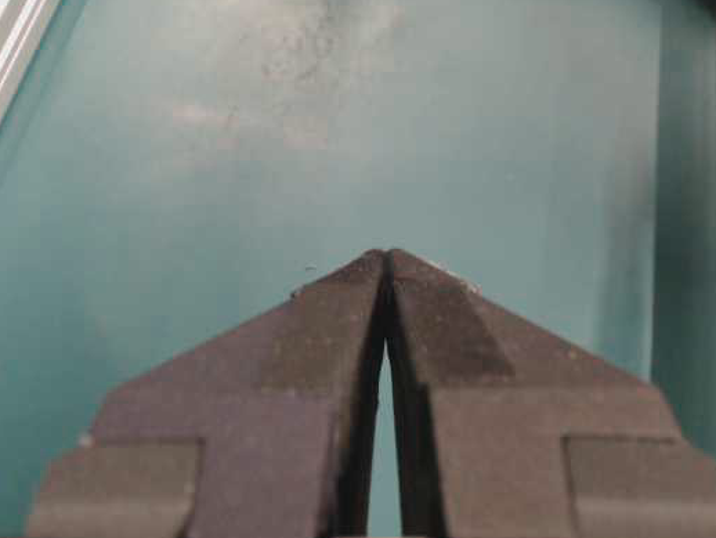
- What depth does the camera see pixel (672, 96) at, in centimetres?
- 31.0 cm
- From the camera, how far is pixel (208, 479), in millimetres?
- 71 mm
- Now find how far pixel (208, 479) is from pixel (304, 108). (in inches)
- 9.3 in
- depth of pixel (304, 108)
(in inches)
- 11.7 in
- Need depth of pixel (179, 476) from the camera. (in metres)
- 0.071 m
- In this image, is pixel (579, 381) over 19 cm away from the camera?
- Nope
